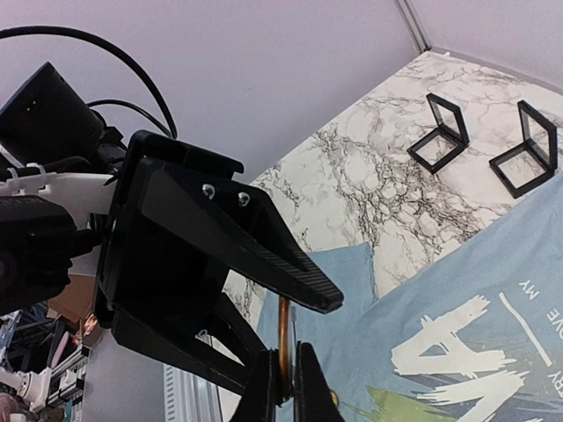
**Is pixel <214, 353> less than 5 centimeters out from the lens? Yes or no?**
No.

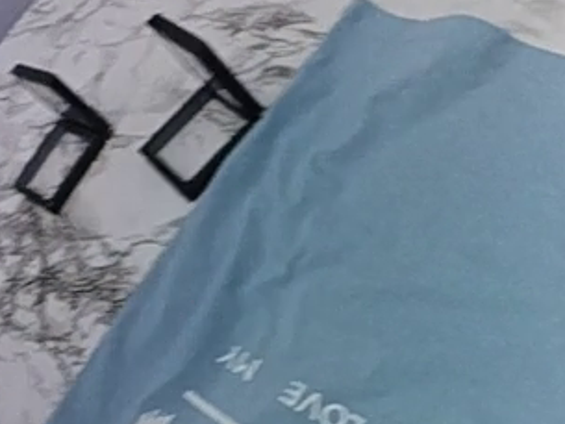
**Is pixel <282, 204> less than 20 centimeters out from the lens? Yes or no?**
No.

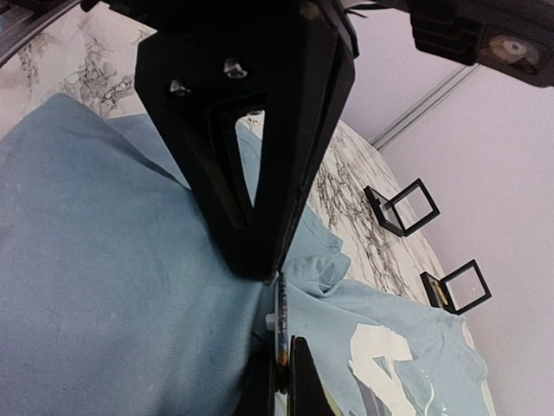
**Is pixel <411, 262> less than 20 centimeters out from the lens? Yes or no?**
No.

